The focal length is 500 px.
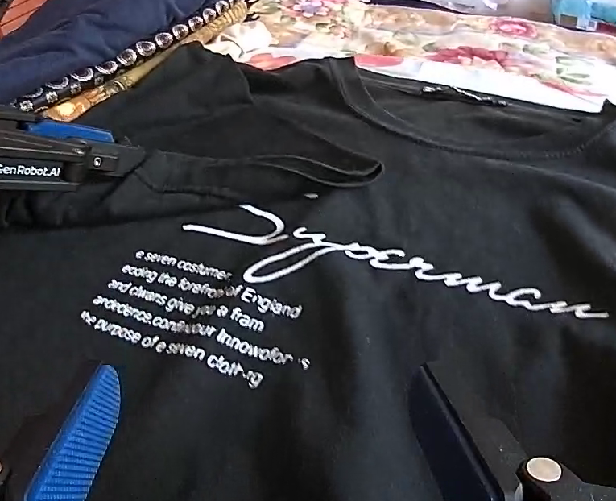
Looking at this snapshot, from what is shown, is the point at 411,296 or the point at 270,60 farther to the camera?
the point at 270,60

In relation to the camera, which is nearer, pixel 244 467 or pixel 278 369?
pixel 244 467

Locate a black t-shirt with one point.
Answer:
[469,259]

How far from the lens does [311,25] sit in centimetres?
123.4

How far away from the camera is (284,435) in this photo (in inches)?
7.08

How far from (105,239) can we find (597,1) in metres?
2.020

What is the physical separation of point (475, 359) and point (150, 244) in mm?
175

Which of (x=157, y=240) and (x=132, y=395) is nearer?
(x=132, y=395)

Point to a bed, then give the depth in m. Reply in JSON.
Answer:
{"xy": [550, 58], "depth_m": 1.062}

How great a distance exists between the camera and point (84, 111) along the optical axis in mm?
339

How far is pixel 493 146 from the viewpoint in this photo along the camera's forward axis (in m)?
0.299

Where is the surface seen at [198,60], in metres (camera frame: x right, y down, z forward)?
(-0.083, -0.148, 0.368)

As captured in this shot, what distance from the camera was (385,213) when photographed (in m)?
0.271

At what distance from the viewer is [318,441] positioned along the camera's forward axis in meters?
0.176

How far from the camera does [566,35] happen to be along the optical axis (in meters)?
1.163

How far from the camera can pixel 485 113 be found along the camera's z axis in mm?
315

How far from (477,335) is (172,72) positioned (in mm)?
289

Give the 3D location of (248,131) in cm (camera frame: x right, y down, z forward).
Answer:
(-3.9, -8.0, 33.2)

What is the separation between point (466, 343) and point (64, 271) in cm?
20.5
